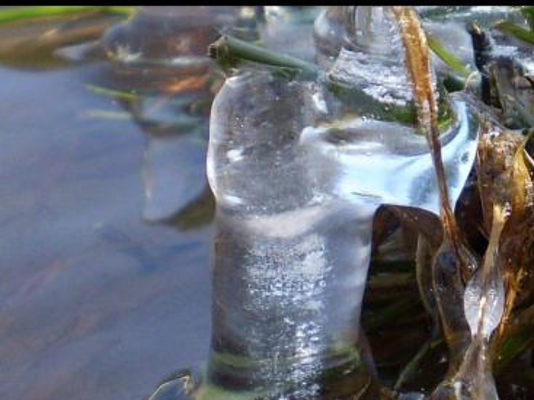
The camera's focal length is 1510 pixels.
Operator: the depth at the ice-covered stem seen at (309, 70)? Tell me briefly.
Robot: Approximately 31.7 cm.
